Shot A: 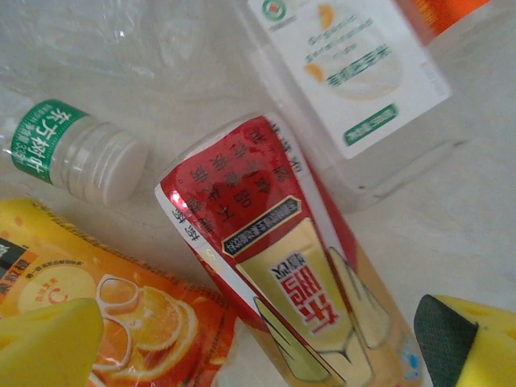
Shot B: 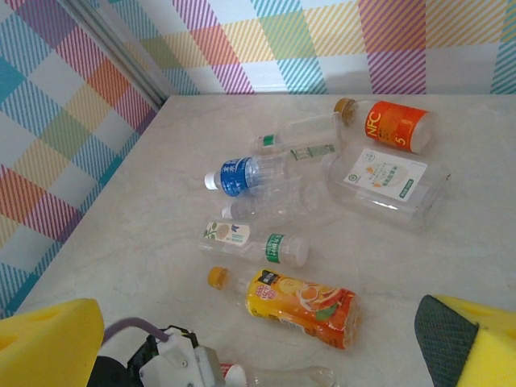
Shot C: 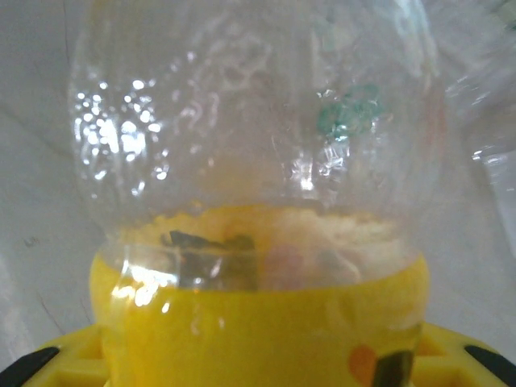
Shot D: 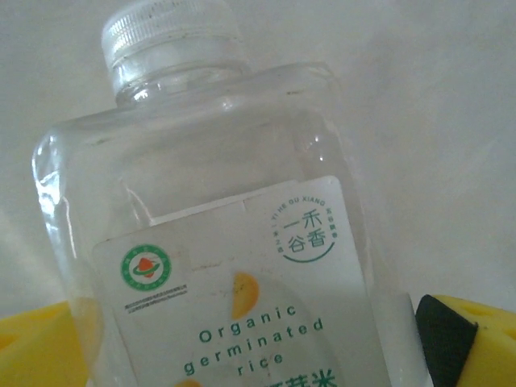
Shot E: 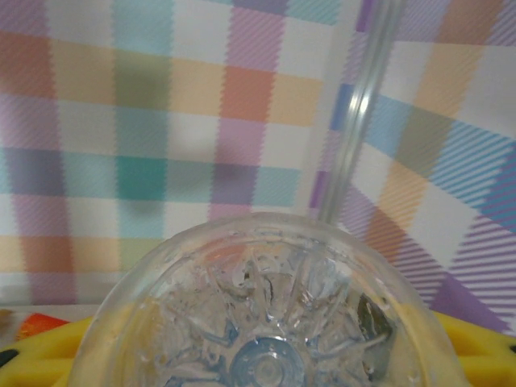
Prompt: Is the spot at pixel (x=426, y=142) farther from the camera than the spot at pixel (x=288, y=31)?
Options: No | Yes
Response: No

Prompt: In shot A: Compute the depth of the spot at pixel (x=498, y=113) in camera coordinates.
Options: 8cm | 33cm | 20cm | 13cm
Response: 20cm

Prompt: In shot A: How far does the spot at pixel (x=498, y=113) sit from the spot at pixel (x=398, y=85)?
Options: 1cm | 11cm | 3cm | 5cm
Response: 11cm

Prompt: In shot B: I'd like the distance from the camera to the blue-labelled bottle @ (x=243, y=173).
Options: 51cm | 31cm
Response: 51cm

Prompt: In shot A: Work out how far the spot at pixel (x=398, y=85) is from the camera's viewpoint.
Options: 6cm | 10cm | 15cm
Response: 15cm

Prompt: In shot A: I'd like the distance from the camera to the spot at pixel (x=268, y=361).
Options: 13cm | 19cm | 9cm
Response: 19cm

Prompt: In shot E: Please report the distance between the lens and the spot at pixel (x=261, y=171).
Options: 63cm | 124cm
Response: 63cm

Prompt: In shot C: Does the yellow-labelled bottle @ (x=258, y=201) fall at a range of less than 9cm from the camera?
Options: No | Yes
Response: No

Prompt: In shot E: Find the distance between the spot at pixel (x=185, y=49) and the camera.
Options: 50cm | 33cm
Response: 50cm

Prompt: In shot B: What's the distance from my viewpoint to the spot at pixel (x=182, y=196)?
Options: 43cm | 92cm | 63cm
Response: 63cm

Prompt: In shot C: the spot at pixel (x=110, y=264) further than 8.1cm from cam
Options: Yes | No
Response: Yes

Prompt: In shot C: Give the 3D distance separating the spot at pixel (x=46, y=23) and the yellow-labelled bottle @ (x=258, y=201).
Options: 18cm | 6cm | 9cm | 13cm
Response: 18cm

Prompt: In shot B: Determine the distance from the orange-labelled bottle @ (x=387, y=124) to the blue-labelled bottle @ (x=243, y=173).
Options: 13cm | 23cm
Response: 23cm

